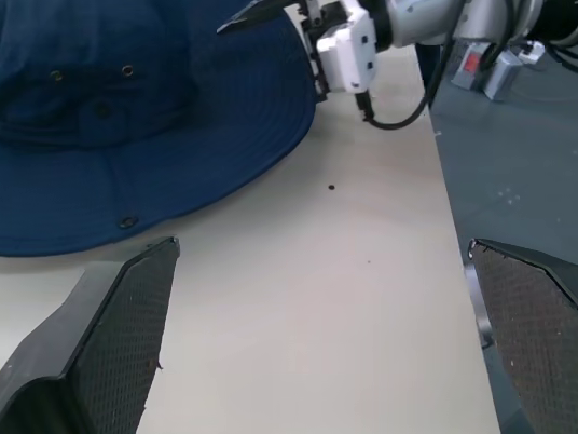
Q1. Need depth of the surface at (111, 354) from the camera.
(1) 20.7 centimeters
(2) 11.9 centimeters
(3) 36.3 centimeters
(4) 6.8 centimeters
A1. (4) 6.8 centimeters

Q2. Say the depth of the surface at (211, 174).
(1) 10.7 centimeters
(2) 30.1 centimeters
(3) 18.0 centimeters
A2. (2) 30.1 centimeters

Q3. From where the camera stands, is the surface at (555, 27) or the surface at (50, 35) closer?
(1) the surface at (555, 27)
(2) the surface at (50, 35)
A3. (2) the surface at (50, 35)

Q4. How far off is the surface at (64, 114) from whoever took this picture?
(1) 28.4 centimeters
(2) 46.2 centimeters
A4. (1) 28.4 centimeters

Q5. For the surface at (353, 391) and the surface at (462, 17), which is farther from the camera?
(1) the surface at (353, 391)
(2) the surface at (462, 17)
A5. (2) the surface at (462, 17)

